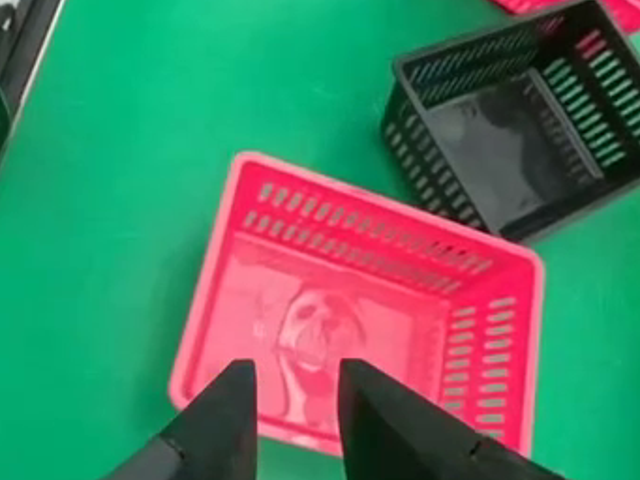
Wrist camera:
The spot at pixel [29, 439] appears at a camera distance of 24.0 cm.
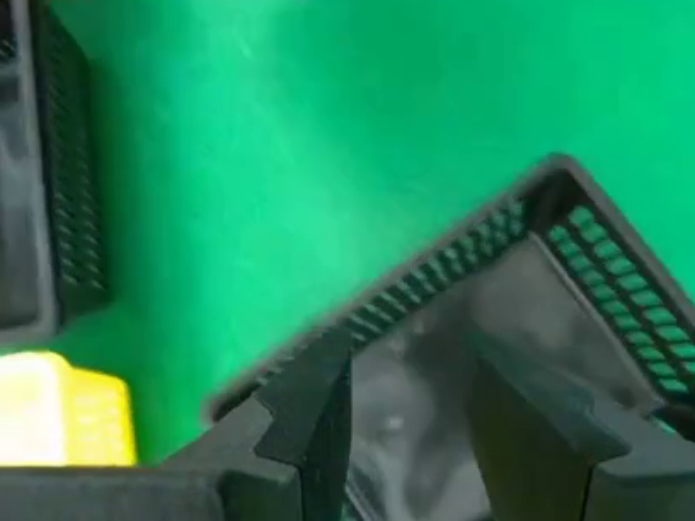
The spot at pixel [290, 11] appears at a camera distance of 26.2 cm.
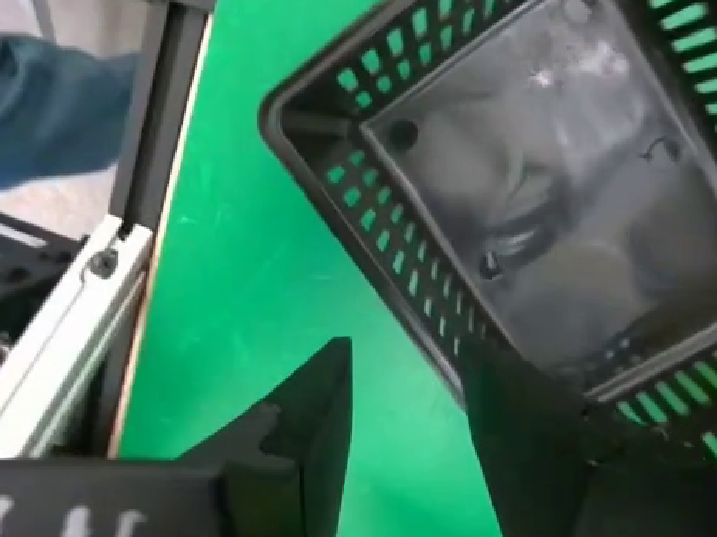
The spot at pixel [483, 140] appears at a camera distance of 16.1 cm.
